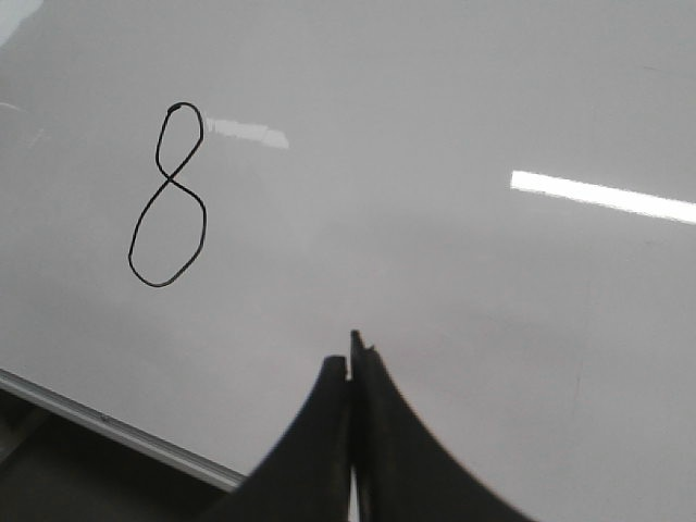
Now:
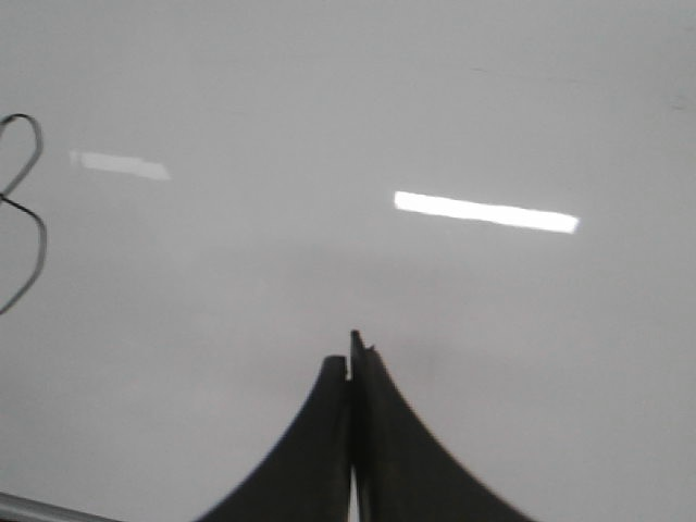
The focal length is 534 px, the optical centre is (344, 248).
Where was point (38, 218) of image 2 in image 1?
[200, 200]
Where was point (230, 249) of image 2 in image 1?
[371, 239]
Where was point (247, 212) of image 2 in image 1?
[390, 204]
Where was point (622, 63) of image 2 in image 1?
out of view
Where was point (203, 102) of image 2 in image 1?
[354, 94]
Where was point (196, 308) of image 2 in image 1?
[337, 293]
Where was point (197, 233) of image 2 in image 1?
[341, 221]
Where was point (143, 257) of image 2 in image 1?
[290, 241]
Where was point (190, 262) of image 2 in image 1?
[334, 249]
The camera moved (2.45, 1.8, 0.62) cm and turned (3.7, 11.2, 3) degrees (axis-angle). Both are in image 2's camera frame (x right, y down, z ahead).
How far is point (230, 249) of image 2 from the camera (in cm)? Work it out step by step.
Same point in image 1: (371, 239)
Lens distortion: small
Corrected for the turn = (371, 239) rotated by (-3.7, -11.2, -3) degrees = (266, 275)
Shift in x = 266 − 230 = 36 px
Pixels from centre = 266 − 344 = -78 px
Depth = (focal length × move right − pixels from centre × move ahead) ÷ shift = (534 × 2.45 − (-78) × 0.62) ÷ 36 = (1308.3 − (-48.36)) ÷ 36 = 1356.66 ÷ 36 = 37.7 cm
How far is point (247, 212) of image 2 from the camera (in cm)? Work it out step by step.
Same point in image 1: (390, 204)
Lens distortion: small
Corrected for the turn = (390, 204) rotated by (-3.7, -11.2, -3) degrees = (284, 239)
Shift in x = 284 − 247 = 37 px
Pixels from centre = 284 − 344 = -60 px
Depth = (focal length × move right − pixels from centre × move ahead) ÷ shift = (534 × 2.45 − (-60) × 0.62) ÷ 37 = (1308.3 − (-37.2)) ÷ 37 = 1345.5 ÷ 37 = 36.4 cm
